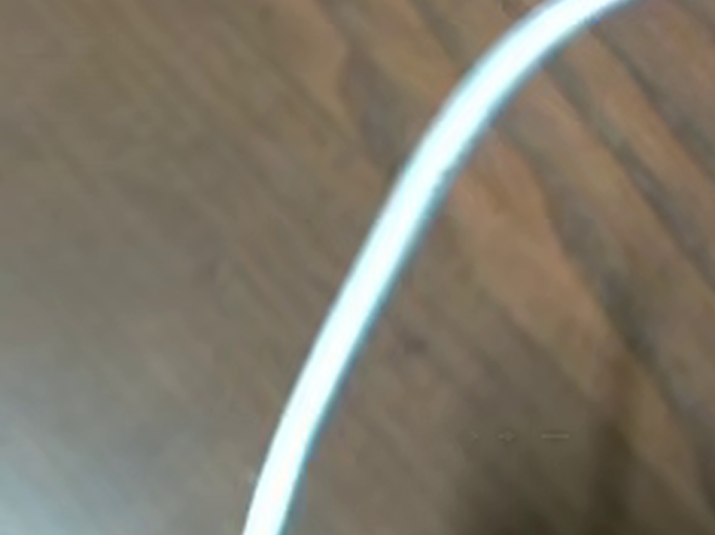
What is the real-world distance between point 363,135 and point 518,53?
32mm

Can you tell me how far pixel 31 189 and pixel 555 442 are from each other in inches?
4.04

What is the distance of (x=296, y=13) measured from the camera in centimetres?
19.0

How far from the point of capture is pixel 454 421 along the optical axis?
0.170 meters

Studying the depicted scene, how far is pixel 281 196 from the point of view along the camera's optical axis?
0.180 meters

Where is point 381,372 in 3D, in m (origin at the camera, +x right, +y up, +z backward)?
(0.004, -0.018, -0.172)

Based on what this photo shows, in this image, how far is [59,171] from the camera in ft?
0.586

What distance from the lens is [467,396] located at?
0.562ft

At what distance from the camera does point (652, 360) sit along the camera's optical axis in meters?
0.175

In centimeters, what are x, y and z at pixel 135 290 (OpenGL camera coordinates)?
(-4.0, -0.4, -17.3)

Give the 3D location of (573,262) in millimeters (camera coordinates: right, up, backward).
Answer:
(36, 0, -179)

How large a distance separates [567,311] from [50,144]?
0.097 meters

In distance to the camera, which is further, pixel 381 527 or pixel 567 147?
pixel 567 147

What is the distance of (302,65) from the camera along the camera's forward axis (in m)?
0.187

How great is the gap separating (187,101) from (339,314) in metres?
0.049

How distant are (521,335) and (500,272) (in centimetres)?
1.2

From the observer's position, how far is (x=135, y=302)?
17.2 cm

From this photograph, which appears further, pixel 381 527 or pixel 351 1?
pixel 351 1

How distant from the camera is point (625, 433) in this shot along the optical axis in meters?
0.171

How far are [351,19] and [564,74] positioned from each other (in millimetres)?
40

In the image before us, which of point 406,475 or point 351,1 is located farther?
point 351,1
